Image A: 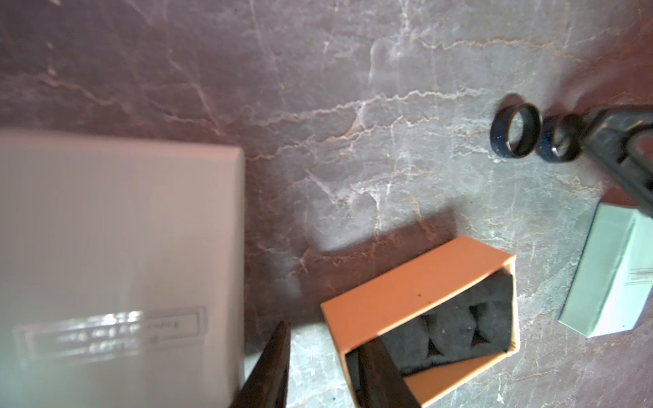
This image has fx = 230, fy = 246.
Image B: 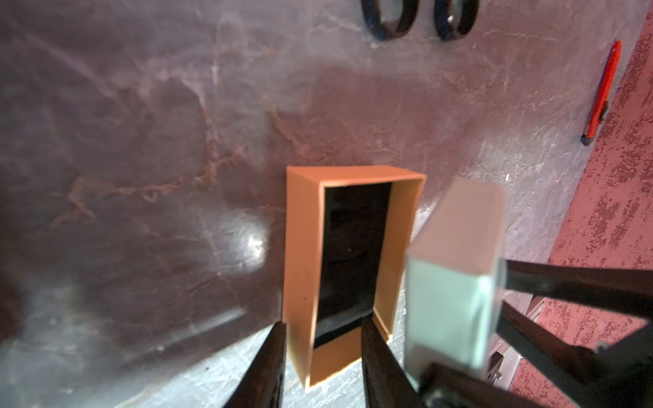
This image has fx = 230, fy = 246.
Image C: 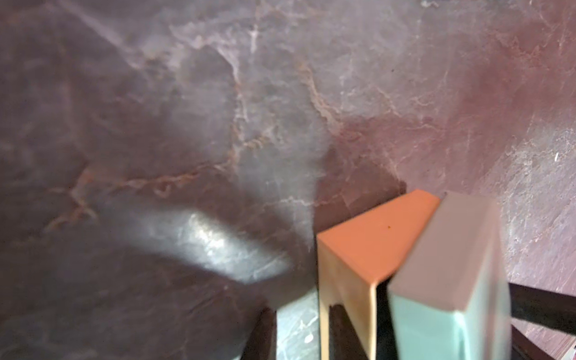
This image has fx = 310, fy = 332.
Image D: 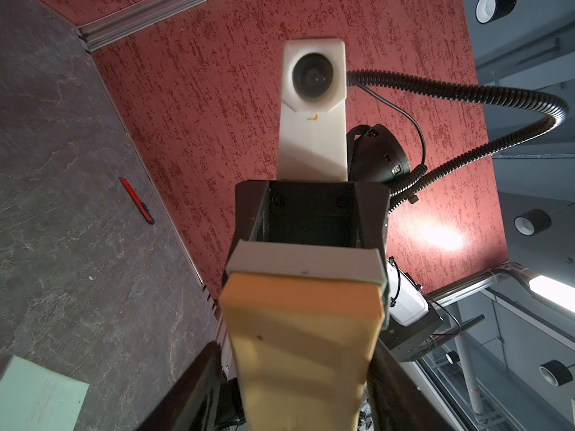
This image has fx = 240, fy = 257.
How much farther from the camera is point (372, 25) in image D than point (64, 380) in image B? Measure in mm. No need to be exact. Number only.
568

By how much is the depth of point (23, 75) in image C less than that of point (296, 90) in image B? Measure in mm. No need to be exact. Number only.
27

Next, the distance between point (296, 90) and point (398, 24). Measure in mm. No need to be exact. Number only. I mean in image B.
53

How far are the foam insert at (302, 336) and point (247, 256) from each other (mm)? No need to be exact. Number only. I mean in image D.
30

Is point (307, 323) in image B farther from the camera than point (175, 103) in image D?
Nope.

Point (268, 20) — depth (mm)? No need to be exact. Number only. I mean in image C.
68

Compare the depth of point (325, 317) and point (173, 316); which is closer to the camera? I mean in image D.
point (325, 317)

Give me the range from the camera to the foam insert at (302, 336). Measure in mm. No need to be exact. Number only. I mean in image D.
73

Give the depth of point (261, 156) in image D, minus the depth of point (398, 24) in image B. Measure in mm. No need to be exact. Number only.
600

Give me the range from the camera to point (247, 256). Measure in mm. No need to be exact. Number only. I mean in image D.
83

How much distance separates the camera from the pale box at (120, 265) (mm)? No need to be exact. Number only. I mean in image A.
47

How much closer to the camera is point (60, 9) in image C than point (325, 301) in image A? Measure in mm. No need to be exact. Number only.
50

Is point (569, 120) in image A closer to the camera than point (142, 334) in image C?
Nope.

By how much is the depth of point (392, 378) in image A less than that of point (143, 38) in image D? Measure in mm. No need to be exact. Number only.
550

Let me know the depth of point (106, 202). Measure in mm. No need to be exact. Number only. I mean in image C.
65

